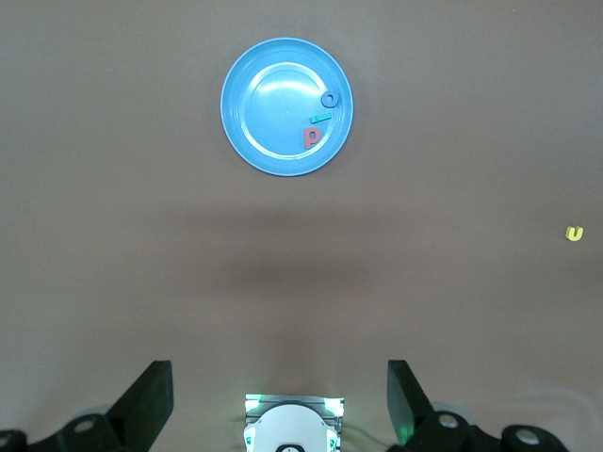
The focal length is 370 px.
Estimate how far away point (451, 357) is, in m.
0.695
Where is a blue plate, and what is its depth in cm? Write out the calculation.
Location: (268, 104)
Opposite edges: (286, 38), (286, 176)
Apparent size = 176 - 38 = 138 px
Actual size ≈ 19.9 cm
Distance from the camera = focal length × actual size / apparent size = 370 × 19.9 / 138 = 53.4 cm
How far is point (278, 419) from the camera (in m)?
0.691
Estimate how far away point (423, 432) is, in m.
0.101
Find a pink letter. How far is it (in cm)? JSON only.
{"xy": [313, 138], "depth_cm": 57.4}
